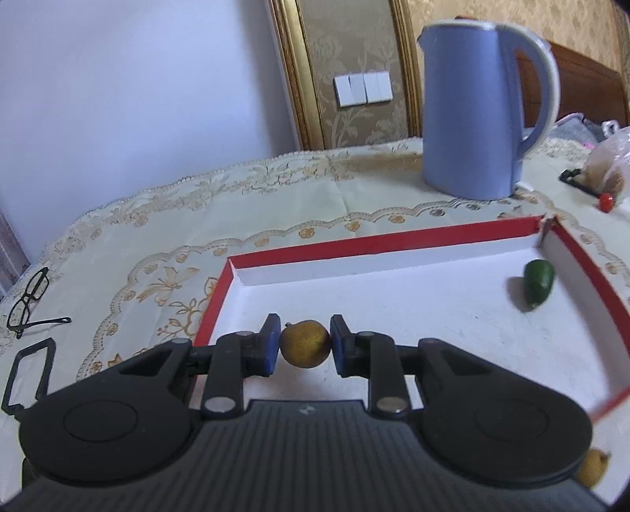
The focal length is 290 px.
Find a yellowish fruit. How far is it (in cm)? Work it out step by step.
Pixel: (305, 342)
Opposite edges: (300, 321), (310, 367)
Size in pixels = √((310 − 300)² + (367 − 321)²) = 47 px
True size ≈ 2.2 cm
Depth = focal length × true size ÷ size in pixels = 290 × 2.2 ÷ 47 = 13.6 cm
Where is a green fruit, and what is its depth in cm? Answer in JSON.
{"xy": [539, 274], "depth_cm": 17.6}
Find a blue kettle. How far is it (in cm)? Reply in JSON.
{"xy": [475, 148], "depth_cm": 30.0}
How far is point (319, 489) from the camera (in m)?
0.038
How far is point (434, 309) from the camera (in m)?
0.209
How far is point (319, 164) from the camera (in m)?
0.519
